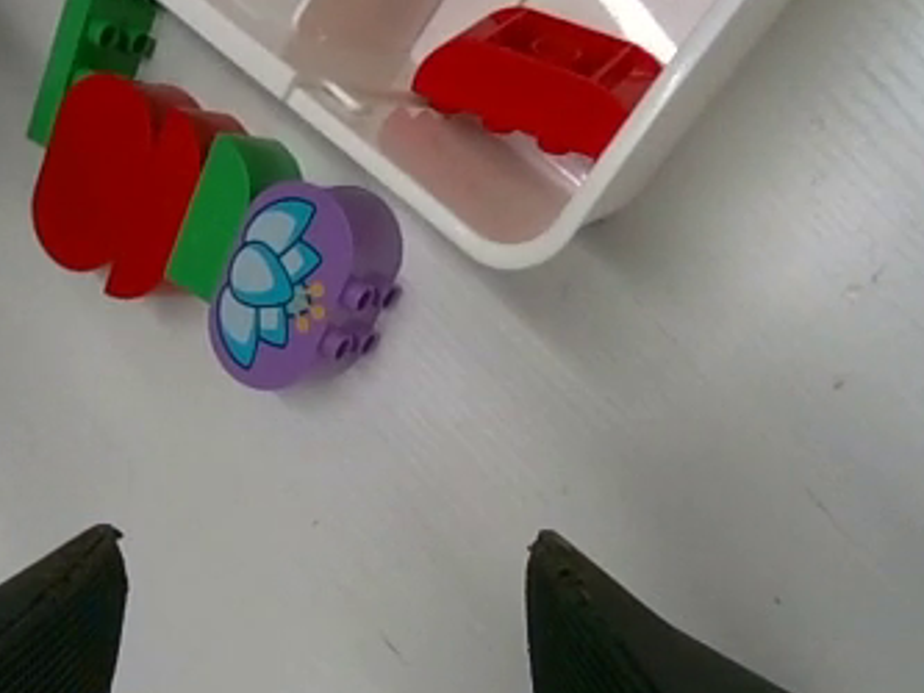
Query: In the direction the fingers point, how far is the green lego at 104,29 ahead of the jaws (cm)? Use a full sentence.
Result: Counting only the direction the gripper points, the green lego at 104,29 is ahead of the jaw tips by 22.8 centimetres.
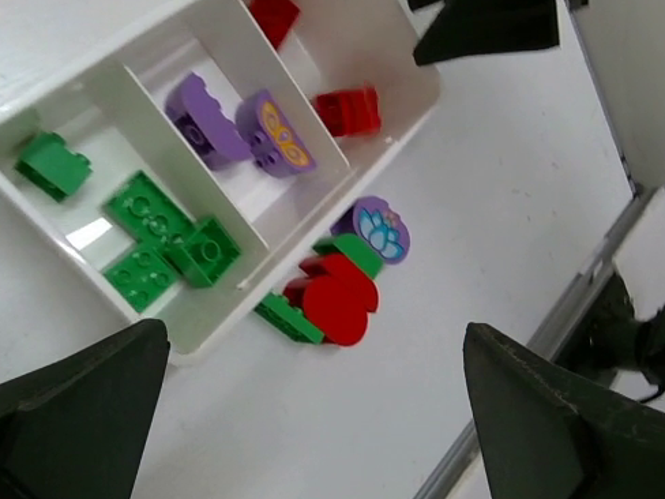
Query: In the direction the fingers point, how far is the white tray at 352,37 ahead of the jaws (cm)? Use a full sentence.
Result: Counting only the direction the gripper points, the white tray is ahead of the jaw tips by 30.3 centimetres.
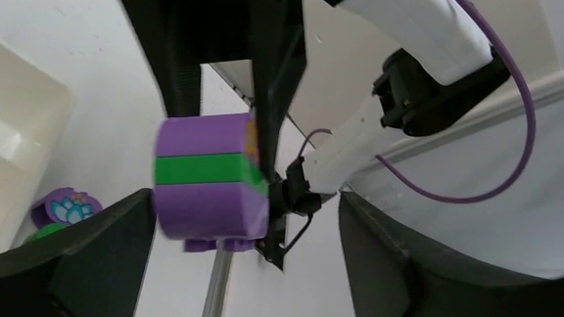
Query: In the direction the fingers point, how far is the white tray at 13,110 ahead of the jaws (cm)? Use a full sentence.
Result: Counting only the direction the gripper points, the white tray is ahead of the jaw tips by 19.8 centimetres.
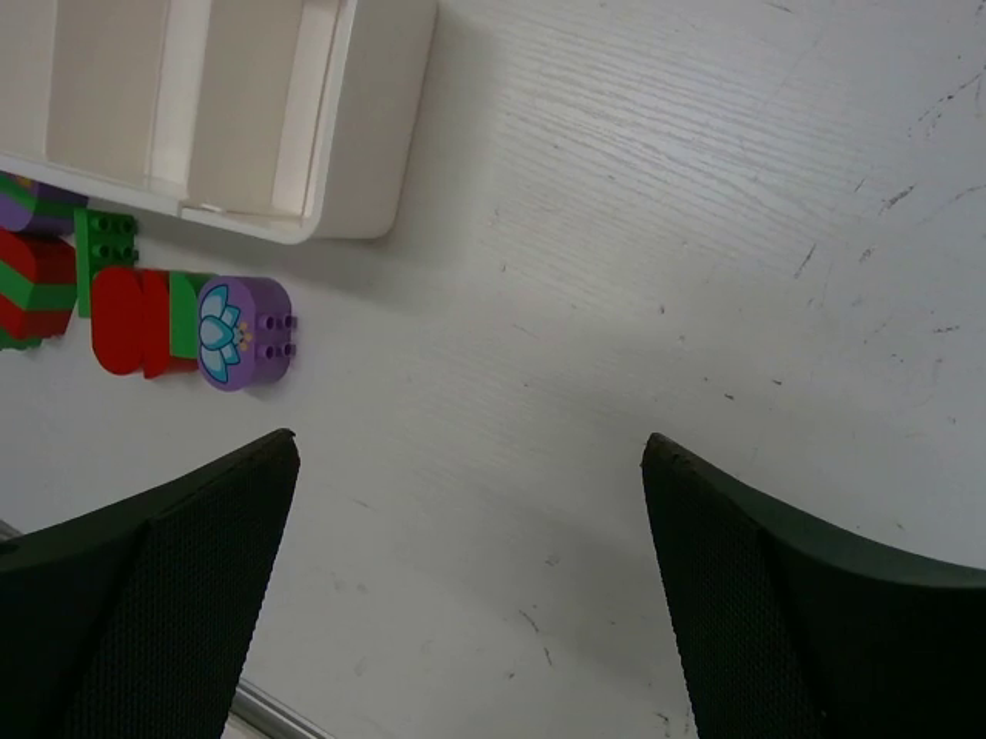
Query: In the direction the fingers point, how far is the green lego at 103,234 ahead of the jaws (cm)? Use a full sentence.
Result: Counting only the direction the gripper points, the green lego at 103,234 is ahead of the jaw tips by 20.7 centimetres.
